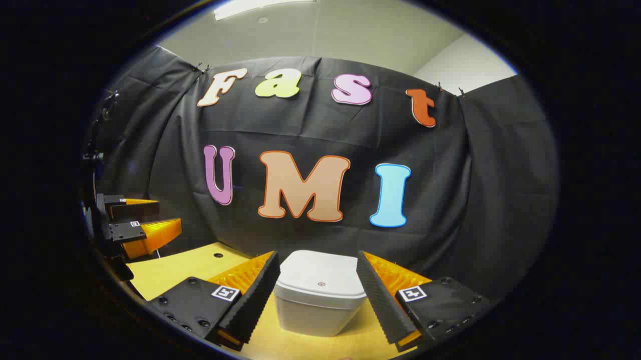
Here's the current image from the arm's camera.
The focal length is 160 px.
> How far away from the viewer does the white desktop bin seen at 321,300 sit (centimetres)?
roughly 21.3 cm
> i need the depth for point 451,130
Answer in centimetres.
roughly 59.2 cm
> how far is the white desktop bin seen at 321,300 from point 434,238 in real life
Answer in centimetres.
roughly 62.5 cm
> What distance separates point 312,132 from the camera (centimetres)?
roughly 59.8 cm
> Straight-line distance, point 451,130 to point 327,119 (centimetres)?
roughly 67.3 cm
